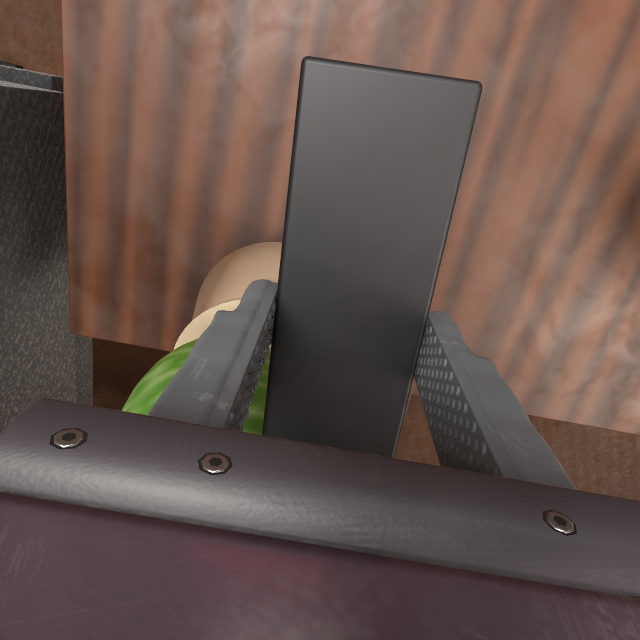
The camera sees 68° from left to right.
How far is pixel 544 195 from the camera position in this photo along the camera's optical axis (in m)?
0.393

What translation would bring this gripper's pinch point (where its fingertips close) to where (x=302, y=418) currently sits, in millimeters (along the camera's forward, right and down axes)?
(1, -17, 37)

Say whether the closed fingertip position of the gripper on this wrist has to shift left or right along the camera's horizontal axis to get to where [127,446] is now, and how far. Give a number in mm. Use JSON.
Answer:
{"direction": "left", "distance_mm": 38}

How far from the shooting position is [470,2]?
0.344 meters

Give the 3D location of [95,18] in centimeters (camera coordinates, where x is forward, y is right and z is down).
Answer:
(35.8, -17.0, -22.8)

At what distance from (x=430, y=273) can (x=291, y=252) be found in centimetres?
4.8

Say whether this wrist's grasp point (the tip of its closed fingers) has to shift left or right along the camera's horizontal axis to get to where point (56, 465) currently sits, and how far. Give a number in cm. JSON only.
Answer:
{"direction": "left", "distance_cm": 4.5}

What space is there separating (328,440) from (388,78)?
0.131 meters

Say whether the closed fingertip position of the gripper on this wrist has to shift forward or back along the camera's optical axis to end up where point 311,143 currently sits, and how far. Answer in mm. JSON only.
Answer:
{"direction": "back", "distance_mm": 37}

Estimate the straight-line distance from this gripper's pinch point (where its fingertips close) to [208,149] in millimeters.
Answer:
270

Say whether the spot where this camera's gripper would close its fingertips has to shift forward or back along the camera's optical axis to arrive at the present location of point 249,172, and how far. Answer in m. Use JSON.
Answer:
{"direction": "forward", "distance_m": 0.211}

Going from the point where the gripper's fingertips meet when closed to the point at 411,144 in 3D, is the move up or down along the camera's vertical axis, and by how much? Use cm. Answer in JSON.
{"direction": "up", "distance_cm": 5.6}

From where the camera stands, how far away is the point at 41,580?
0.153 feet

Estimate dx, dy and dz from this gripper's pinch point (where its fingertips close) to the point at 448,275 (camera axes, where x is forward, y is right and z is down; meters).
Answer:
(0.237, 0.104, -0.041)

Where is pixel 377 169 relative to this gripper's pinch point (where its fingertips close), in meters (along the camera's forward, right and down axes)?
(-0.035, 0.008, -0.049)

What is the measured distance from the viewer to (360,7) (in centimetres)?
34.8

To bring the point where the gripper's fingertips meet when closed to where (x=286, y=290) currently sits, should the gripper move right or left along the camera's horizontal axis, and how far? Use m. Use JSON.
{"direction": "left", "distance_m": 0.022}

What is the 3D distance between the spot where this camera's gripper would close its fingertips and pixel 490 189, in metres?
0.269

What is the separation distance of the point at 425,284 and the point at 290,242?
49 millimetres

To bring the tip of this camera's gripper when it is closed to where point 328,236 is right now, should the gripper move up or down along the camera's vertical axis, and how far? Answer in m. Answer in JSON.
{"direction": "up", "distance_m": 0.030}
